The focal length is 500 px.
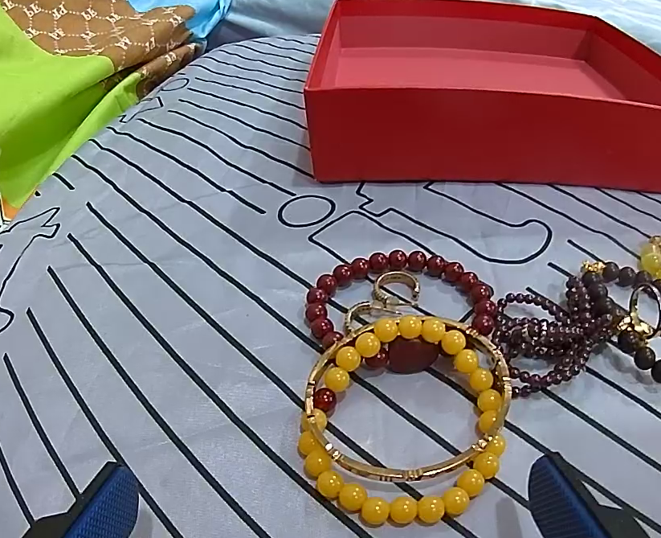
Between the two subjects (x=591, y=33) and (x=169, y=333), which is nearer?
(x=169, y=333)

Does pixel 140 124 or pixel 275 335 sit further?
pixel 140 124

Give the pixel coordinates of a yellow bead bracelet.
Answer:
[400,504]

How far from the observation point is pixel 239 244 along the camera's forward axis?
21.3cm

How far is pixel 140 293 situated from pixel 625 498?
0.630ft

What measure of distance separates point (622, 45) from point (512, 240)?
10.76 inches

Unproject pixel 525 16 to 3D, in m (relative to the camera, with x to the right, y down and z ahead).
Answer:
(0.174, -0.232, 0.381)

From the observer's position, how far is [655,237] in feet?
0.627

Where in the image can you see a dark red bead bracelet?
(393, 267)

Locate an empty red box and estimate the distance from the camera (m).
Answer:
(521,141), 0.219 m

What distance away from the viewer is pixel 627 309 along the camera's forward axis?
0.558 ft

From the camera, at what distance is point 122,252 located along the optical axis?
21.4cm

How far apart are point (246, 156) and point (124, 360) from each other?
0.147m

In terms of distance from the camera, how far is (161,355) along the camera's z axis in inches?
6.63

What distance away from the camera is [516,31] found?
391 mm

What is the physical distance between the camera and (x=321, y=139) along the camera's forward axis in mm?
229

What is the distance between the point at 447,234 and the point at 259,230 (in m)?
0.083

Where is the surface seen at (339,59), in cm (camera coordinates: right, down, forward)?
(0.7, -17.8, 39.2)

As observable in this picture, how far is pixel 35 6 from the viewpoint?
0.359 meters
